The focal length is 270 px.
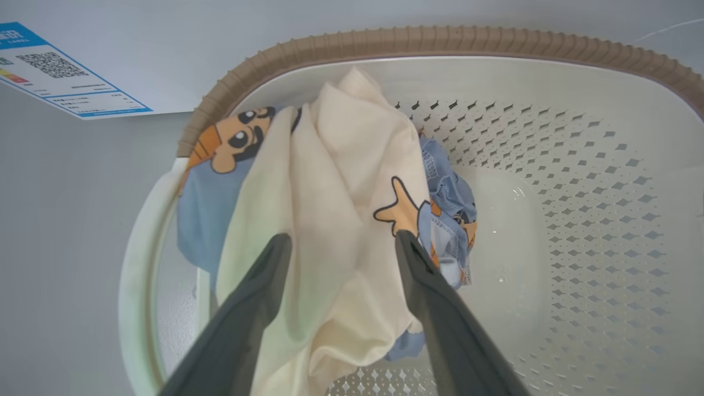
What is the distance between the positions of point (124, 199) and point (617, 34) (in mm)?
383

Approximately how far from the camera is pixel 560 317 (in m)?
0.215

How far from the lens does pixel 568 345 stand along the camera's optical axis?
204 mm

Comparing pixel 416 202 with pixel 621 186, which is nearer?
pixel 416 202

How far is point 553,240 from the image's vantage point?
8.88 inches

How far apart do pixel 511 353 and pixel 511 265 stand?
2.93 inches

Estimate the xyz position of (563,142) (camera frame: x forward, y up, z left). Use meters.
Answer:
(0.180, 0.033, -0.144)

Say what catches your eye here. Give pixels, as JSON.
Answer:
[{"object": "blue label sticker", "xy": [54, 72]}, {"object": "cream garment", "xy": [341, 181]}]

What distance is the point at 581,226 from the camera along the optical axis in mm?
203

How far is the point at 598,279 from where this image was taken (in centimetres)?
19.3

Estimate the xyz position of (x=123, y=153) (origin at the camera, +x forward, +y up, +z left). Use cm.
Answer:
(24.8, 3.6, 21.3)

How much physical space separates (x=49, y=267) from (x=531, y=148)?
1.372ft

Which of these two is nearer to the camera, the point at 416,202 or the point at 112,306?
the point at 416,202

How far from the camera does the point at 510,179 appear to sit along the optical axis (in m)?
0.237

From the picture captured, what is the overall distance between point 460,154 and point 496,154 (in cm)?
2.9

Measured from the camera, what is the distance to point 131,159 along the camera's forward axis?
0.811 feet

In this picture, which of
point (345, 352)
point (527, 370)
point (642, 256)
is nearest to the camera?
point (345, 352)

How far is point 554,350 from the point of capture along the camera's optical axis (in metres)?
0.210
